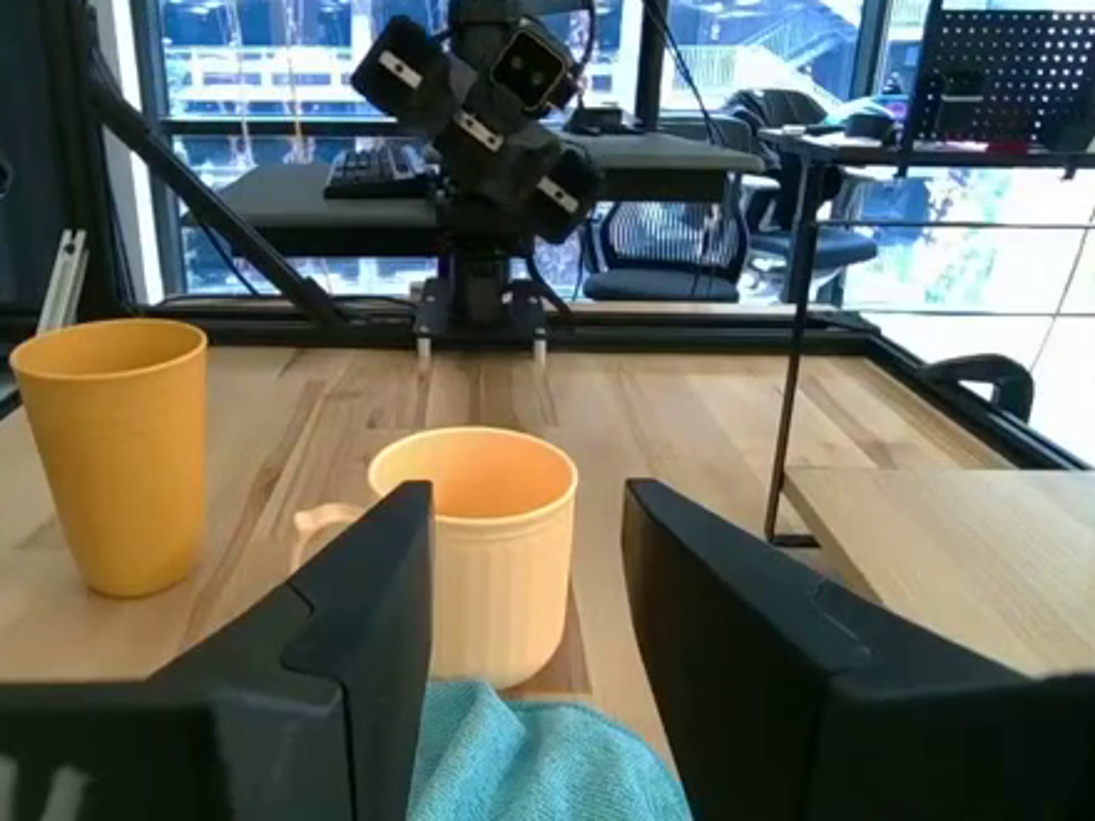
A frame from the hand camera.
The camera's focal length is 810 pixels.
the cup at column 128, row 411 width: 7.1 centimeters.
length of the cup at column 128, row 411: 13.5 centimeters.
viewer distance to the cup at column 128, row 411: 35.1 centimeters.
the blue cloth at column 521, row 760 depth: 29.6 centimeters.
